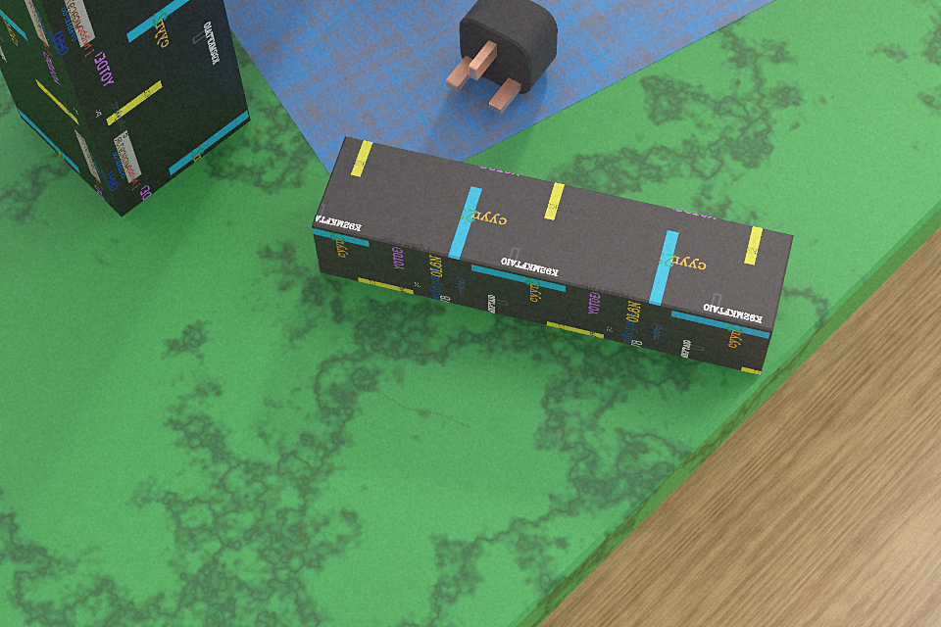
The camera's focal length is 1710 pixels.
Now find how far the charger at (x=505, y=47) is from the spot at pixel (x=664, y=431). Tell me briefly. Just about 17.7 cm.
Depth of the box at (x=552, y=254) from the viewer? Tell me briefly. The depth is 65.9 cm.
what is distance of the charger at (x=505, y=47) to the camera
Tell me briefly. 71.7 cm, roughly.
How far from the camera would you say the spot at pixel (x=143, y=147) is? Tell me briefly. Close to 69.3 cm.
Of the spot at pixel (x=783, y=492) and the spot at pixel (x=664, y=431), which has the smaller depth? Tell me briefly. The spot at pixel (x=664, y=431), I think.
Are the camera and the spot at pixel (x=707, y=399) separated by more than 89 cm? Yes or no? No
